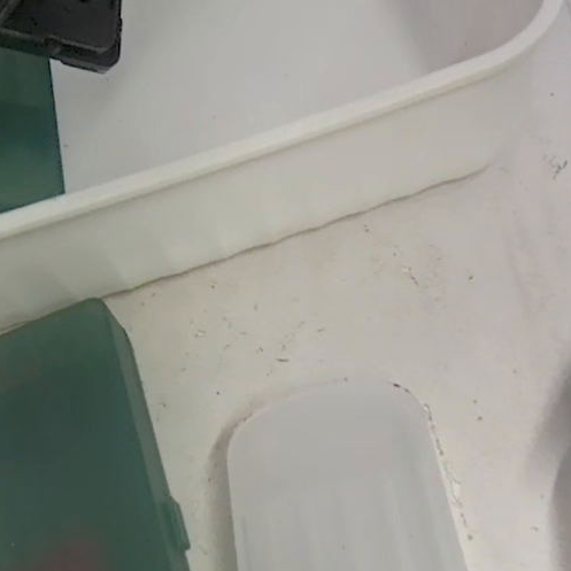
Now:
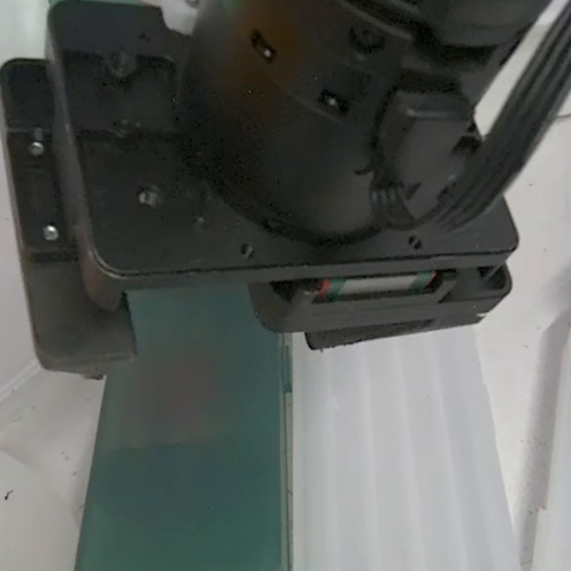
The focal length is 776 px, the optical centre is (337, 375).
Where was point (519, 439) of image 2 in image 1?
out of view
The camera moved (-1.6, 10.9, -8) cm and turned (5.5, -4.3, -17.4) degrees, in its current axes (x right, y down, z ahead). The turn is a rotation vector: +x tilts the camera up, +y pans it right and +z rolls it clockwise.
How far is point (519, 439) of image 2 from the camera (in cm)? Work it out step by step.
In image 1: out of view, so can't triangulate
Depth ≈ 30.5 cm
